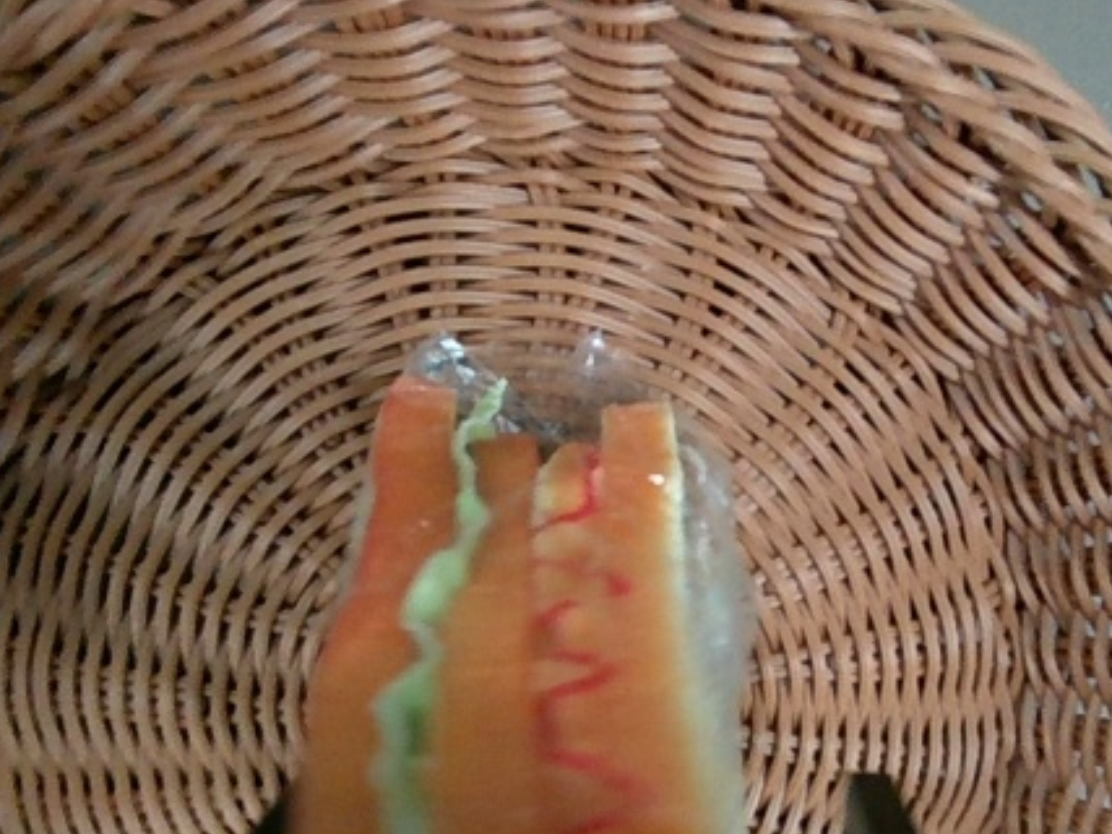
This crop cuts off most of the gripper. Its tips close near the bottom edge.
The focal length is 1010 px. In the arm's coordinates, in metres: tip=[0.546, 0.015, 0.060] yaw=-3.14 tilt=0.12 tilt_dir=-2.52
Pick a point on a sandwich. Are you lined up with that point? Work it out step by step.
Sandwich: at (532, 710)
Where the gripper would land: (604, 811)
Gap right in the image ≈ -0.009 m
Gap up in the image ≈ 0.031 m
Image right, in the arm's axes = (cos(yaw), sin(yaw)) = (cos(-3.14), sin(-3.14)) = (-1.000, -0.002)
Image up, in the arm's axes = (-sin(yaw), cos(yaw)) = (0.002, -1.000)
Move = gap right * image right + gap up * image up = -0.009 * (-1.000, -0.002) + 0.031 * (0.002, -1.000) = (0.009, -0.031) m
New position = tip + move = (0.546, 0.015) + (0.009, -0.031) = (0.555, -0.016) m
Distance to move = sqrt(0.009^2 + (-0.031)^2) = 0.032 m
Lined up (within 0.02 m)? 0.032 >= 0.02, so no
